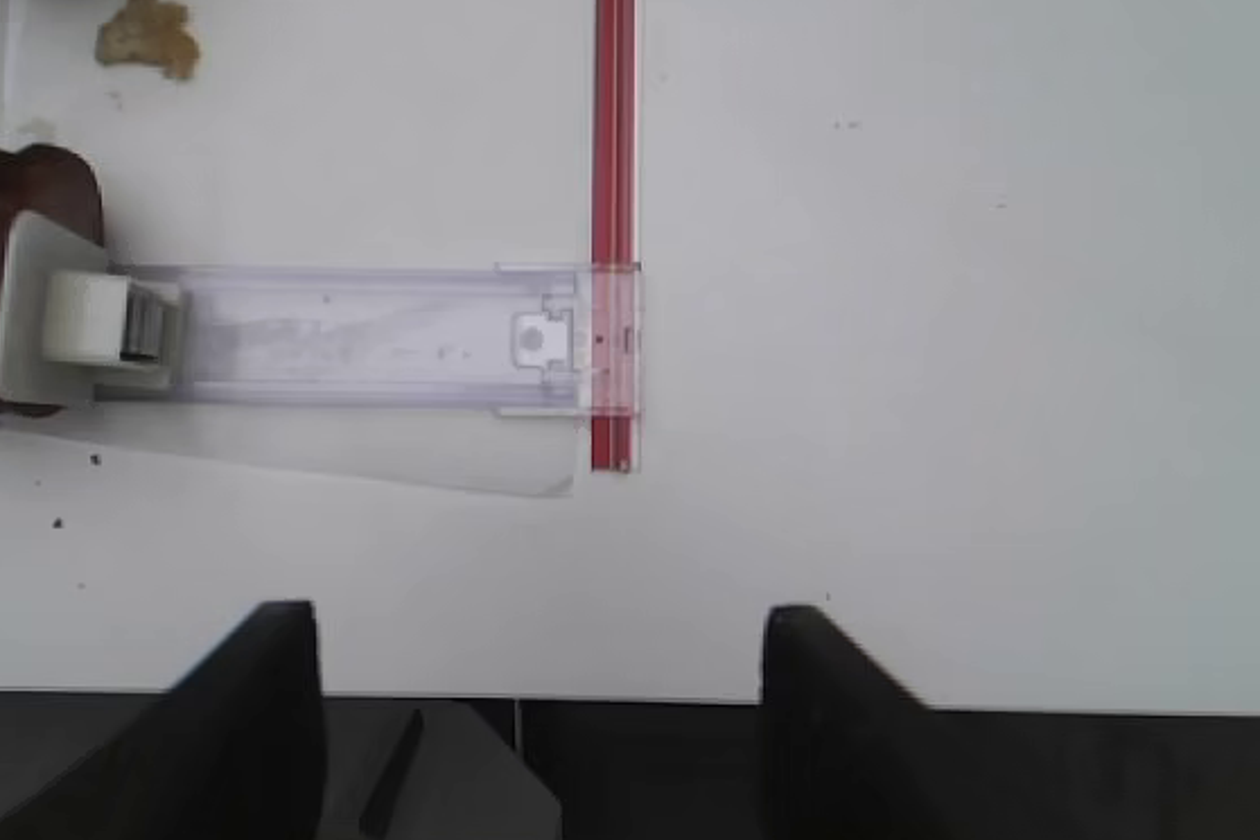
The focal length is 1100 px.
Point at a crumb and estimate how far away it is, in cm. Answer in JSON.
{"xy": [147, 35], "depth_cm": 28.2}
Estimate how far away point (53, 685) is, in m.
0.27
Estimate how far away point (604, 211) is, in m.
0.28
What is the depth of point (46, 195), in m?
0.23
